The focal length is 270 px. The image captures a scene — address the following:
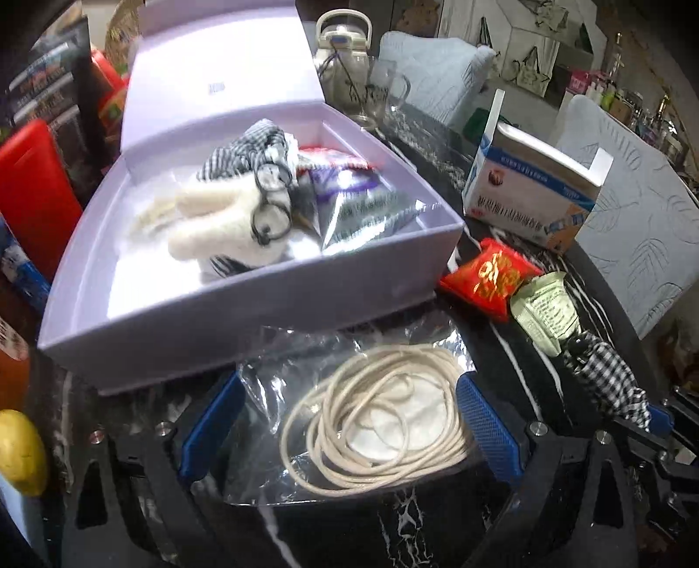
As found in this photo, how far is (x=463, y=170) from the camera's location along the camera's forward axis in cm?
28.2

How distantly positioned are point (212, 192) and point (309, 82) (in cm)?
21.0

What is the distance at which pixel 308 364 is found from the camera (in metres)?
0.129

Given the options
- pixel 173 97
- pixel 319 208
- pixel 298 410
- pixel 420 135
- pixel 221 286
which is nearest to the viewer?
pixel 221 286

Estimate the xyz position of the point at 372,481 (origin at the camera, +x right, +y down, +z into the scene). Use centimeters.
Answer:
(1.0, 7.5, 8.9)

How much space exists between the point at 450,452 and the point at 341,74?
394 millimetres

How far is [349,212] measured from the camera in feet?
0.401

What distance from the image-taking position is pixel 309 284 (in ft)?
0.343

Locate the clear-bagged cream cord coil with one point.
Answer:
(376, 415)

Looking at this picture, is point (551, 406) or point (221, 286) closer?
point (221, 286)

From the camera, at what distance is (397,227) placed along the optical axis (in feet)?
0.385

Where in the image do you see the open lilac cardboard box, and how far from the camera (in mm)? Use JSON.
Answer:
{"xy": [245, 301], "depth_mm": 97}

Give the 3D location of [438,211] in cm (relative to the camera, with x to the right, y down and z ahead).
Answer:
(4.6, -4.3, 12.6)

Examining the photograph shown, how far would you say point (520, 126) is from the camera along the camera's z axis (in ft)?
4.733

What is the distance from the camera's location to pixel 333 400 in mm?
114

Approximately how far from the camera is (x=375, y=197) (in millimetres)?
129

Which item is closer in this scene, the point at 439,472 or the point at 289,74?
the point at 439,472

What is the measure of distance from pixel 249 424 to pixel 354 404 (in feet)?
0.169

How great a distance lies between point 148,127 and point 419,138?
1.143 feet
